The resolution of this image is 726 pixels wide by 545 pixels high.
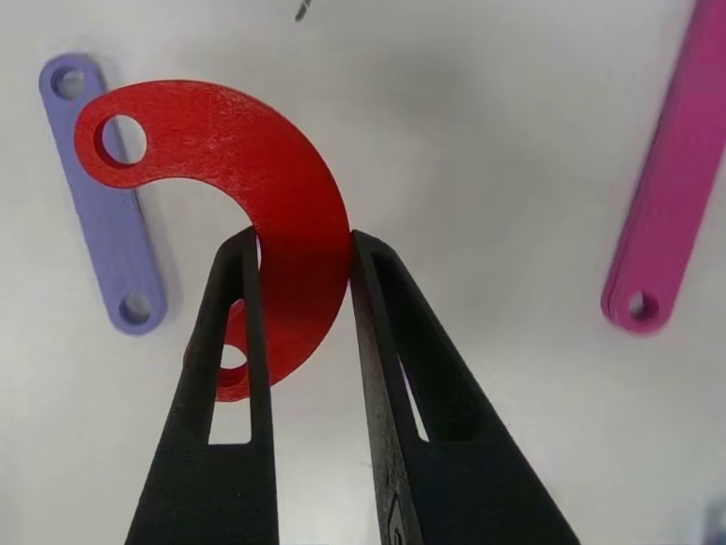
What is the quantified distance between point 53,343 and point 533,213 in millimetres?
158

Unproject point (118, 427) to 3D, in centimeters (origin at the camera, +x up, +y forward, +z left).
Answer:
(-5.1, 18.7, 7.9)

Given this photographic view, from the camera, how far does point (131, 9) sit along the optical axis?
0.179 m

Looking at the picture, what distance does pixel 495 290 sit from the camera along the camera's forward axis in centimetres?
19.8

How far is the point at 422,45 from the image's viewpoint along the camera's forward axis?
0.624 ft

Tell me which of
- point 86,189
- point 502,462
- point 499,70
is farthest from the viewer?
point 499,70

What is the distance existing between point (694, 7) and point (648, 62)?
0.80 inches

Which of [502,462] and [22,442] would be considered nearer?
[502,462]

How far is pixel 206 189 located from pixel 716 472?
0.184m

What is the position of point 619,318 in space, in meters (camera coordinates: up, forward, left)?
(-0.014, 0.197, -0.076)

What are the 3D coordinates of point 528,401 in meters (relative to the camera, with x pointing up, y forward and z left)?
(-0.041, 0.202, -0.051)

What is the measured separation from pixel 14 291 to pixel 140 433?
0.062 metres

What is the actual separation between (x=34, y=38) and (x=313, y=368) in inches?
5.37

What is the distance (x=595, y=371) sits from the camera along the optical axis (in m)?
0.204

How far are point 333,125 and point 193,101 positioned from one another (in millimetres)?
80

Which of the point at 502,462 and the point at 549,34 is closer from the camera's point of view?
the point at 502,462

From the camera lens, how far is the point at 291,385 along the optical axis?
0.192 meters

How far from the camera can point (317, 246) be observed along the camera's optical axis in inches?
4.83

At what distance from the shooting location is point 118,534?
190mm

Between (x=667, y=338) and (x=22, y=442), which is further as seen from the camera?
(x=667, y=338)

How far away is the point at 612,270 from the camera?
200mm

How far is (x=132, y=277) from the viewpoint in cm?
17.7

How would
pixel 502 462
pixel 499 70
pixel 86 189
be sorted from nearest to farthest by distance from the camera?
pixel 502 462 → pixel 86 189 → pixel 499 70
